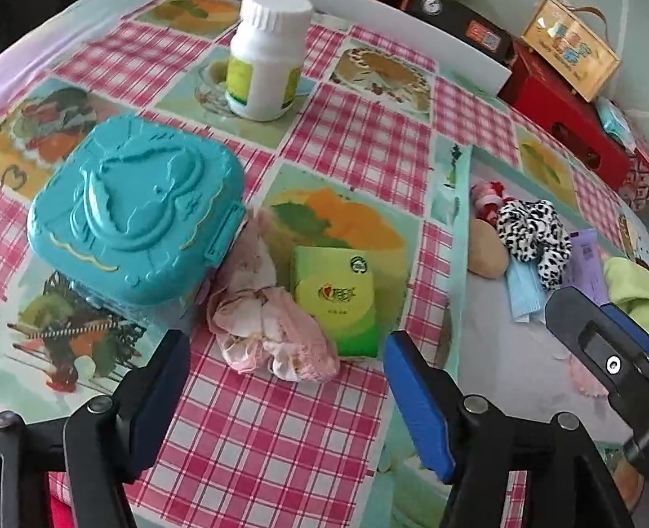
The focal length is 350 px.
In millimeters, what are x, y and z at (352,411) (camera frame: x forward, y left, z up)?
(188, -18, -85)

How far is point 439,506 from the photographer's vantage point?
17.0 cm

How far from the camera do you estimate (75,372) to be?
0.486 feet

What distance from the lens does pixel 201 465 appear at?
5.85 inches

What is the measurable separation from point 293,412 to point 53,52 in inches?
16.27

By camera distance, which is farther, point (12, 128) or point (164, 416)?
point (12, 128)

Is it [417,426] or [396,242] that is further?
[396,242]

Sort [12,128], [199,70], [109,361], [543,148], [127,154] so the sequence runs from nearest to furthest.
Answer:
[127,154]
[109,361]
[12,128]
[199,70]
[543,148]

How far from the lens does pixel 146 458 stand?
59 millimetres

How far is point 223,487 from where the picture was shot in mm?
146

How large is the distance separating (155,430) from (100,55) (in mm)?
359

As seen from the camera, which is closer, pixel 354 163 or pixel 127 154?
pixel 127 154

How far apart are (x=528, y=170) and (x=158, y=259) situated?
41.3cm

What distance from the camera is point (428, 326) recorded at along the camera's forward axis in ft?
0.746

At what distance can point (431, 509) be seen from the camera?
0.168 meters

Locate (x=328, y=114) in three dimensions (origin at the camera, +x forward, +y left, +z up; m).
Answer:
(0.297, -0.006, 0.136)

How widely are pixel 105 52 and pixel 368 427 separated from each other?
1.317ft

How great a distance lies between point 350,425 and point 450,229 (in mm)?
173

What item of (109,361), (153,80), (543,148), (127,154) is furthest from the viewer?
(543,148)

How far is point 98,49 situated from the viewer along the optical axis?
24.9 centimetres

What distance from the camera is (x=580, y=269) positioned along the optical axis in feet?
0.867

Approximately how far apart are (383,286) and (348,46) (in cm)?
30.7

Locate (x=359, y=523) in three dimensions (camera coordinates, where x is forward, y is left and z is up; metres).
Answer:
(0.154, -0.025, -0.146)
